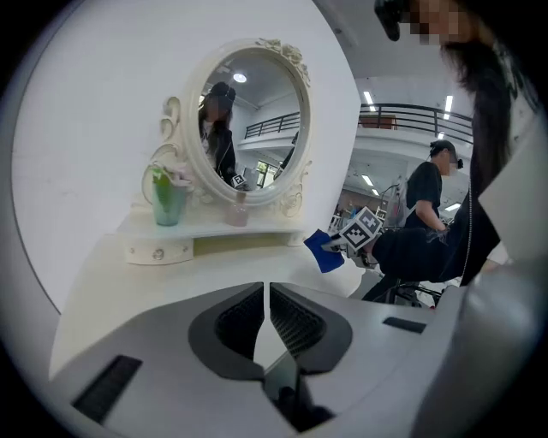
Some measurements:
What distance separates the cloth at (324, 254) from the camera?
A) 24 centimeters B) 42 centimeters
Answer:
B)
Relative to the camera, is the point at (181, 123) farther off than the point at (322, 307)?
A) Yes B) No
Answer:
A)
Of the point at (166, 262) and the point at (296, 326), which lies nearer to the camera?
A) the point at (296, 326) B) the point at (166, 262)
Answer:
A)
